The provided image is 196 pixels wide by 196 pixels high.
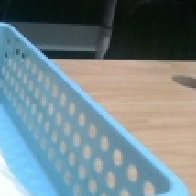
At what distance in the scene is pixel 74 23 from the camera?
2.246 meters

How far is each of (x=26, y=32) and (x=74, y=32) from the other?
27.7cm

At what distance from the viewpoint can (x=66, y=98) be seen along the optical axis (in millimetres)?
294

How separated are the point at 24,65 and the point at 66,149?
0.107 meters

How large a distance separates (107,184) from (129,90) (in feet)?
0.957

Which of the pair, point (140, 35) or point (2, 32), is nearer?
point (2, 32)

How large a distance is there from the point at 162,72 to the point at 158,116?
0.162m

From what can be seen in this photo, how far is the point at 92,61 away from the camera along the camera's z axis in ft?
2.013

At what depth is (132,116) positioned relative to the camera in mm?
467

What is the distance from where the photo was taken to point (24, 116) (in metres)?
0.361

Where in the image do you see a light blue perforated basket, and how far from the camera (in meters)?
(107, 154), 0.250 meters

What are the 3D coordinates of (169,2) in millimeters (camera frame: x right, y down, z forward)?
(176, -244, 1045)

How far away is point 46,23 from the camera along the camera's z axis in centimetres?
218.4

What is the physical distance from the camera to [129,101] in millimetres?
500

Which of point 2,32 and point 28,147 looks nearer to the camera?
point 28,147

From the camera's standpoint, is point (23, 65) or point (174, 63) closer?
point (23, 65)

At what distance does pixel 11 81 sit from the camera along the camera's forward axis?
0.390 m

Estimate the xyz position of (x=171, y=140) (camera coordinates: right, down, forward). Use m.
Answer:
(0.071, 0.041, 0.431)
